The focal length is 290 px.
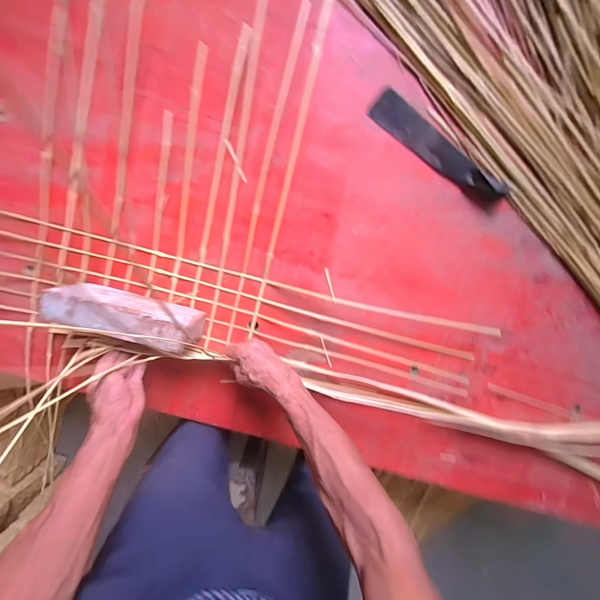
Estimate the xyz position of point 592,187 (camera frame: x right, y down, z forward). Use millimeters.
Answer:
(510, -196, 505)

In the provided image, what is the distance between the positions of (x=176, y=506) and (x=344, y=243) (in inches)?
20.28

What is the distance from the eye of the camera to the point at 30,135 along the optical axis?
55.9cm

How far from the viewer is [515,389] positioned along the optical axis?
0.57 meters

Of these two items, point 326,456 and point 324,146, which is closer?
point 326,456

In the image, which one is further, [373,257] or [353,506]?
[373,257]

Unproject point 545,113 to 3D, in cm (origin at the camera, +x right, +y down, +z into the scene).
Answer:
(41.8, -31.6, 49.2)

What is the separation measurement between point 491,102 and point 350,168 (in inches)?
10.14

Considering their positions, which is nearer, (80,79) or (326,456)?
(326,456)

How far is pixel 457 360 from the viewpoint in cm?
55.9

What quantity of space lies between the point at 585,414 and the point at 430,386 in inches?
12.61

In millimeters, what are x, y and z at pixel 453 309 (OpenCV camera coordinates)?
(292, 17, 548)

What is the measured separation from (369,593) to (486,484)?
469 millimetres

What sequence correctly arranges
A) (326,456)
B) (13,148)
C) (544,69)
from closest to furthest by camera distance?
(326,456) < (544,69) < (13,148)

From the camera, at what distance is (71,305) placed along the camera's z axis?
449 mm

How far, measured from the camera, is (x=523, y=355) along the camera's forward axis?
1.804ft

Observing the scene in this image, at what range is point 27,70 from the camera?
1.871 feet

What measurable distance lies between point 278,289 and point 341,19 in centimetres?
45.3

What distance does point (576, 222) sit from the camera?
51.1 centimetres

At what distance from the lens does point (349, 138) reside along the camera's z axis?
1.669 feet

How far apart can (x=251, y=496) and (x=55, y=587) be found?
56.4cm

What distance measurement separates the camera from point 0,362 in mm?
592

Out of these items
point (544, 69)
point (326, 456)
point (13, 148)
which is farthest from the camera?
point (13, 148)
